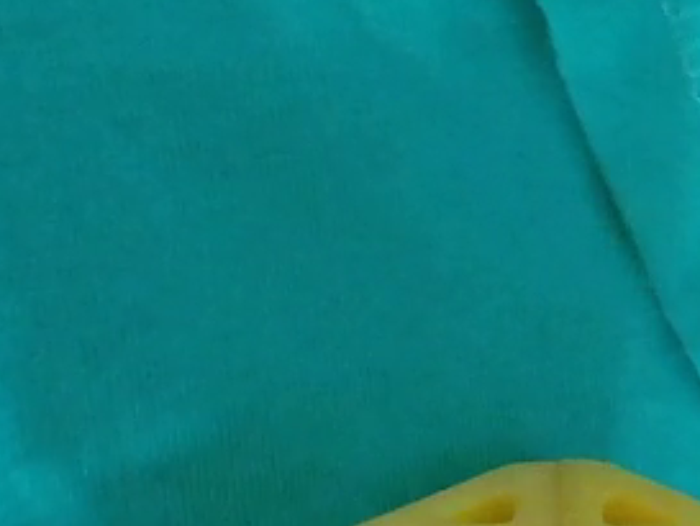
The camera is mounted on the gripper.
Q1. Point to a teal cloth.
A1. (224, 39)

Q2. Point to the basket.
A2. Not visible.

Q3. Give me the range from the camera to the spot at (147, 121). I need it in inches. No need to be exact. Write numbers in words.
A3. Four inches.

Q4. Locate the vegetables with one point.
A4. Can't see any vegetables.

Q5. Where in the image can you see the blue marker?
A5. Blue marker not found.

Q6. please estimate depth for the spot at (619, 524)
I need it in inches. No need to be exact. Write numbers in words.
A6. Three inches.

